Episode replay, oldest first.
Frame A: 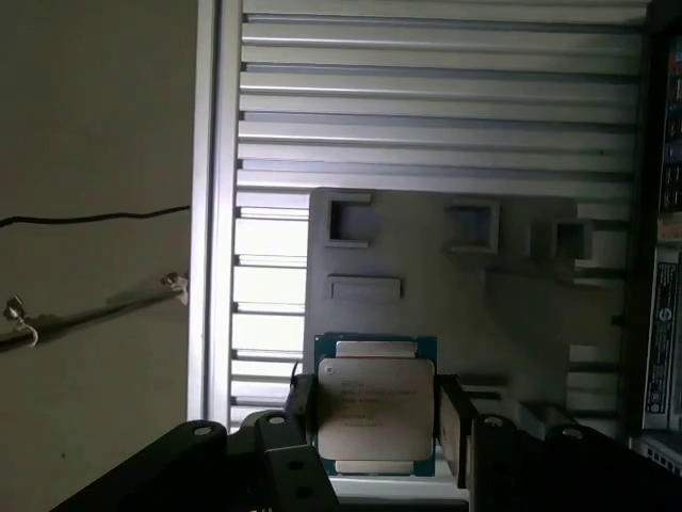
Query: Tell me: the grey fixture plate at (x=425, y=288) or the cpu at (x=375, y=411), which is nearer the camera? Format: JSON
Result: {"answer": "cpu"}
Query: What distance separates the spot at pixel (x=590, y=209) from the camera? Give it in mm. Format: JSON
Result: {"answer_mm": 344}
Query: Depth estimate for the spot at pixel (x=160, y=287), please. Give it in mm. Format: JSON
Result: {"answer_mm": 1176}
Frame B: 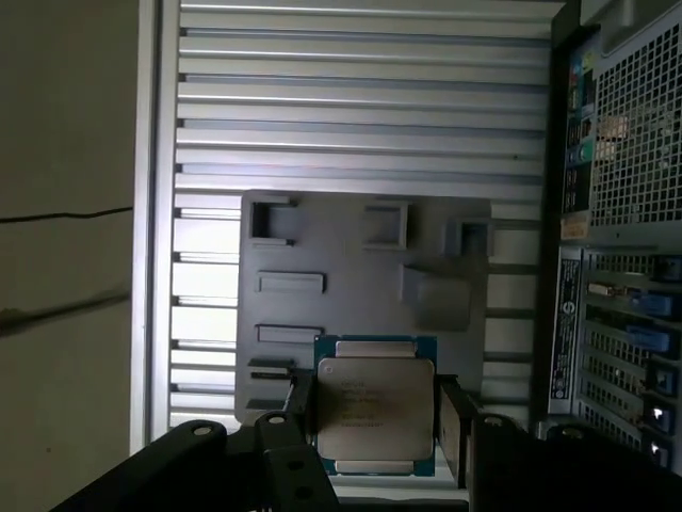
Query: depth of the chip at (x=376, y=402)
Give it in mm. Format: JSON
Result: {"answer_mm": 155}
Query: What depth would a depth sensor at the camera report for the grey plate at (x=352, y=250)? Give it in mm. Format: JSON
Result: {"answer_mm": 368}
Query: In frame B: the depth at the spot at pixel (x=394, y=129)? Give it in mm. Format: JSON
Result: {"answer_mm": 370}
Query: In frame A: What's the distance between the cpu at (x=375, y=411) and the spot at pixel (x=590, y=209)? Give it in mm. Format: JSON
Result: {"answer_mm": 288}
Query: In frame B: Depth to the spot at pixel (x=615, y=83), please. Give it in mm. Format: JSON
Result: {"answer_mm": 286}
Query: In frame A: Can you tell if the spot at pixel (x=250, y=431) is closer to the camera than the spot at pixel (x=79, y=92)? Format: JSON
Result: {"answer": true}
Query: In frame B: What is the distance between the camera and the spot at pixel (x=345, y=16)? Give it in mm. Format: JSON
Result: {"answer_mm": 367}
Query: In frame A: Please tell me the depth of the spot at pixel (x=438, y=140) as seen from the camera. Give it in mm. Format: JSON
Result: {"answer_mm": 344}
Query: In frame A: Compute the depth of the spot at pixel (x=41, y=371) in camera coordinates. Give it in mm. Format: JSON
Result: {"answer_mm": 1201}
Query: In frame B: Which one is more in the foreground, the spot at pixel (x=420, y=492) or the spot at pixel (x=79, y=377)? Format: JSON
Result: {"answer": "spot at pixel (x=420, y=492)"}
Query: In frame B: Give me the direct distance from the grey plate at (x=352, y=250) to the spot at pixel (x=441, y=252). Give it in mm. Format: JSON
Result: {"answer_mm": 78}
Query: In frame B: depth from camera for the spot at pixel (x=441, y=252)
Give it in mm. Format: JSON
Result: {"answer_mm": 367}
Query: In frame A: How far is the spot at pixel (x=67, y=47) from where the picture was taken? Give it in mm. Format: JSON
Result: {"answer_mm": 1159}
